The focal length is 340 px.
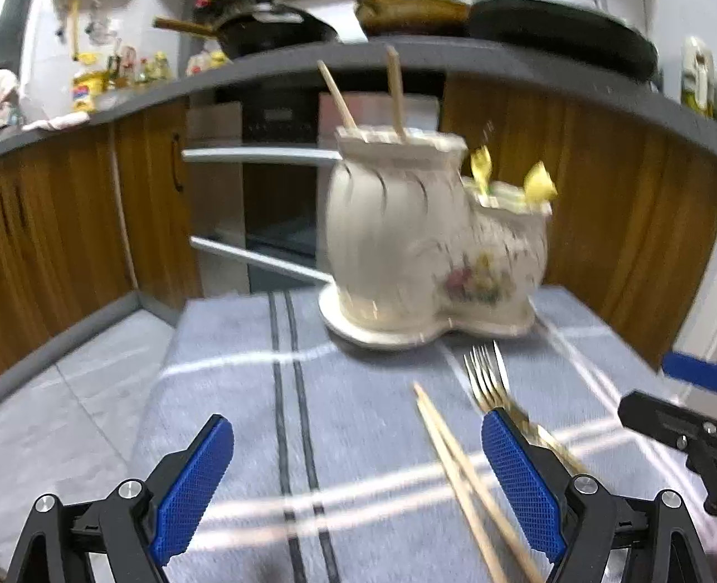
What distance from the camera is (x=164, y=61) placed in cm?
106.3

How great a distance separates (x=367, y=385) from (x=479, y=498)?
103 mm

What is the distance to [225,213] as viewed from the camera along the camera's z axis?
71.4 centimetres

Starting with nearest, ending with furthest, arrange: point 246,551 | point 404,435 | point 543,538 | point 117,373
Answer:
point 543,538 → point 246,551 → point 404,435 → point 117,373

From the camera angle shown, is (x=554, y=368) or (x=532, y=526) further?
(x=554, y=368)

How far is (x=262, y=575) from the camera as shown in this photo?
0.104 m

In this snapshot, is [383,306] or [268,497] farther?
[383,306]

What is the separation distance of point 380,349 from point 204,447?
0.183 meters

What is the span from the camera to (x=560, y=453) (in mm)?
169

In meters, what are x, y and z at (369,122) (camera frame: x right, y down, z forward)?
(0.016, -0.260, 0.483)

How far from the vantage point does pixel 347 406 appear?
0.203 metres

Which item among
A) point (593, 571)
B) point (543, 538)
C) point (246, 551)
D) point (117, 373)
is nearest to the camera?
point (593, 571)

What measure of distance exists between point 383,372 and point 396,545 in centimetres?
12.4

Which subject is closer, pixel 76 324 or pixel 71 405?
pixel 71 405

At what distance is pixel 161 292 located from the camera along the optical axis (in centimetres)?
102.5

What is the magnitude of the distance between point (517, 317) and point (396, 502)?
174 mm

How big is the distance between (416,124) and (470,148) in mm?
85

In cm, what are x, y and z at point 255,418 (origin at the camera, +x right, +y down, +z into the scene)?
(-6.1, 7.4, 18.6)

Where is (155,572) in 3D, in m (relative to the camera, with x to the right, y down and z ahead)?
(-0.038, 0.050, 0.038)

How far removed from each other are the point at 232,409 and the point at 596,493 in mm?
191

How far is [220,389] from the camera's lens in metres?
0.203

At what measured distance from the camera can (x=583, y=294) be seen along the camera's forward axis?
1.377 feet

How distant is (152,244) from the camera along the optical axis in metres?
0.940
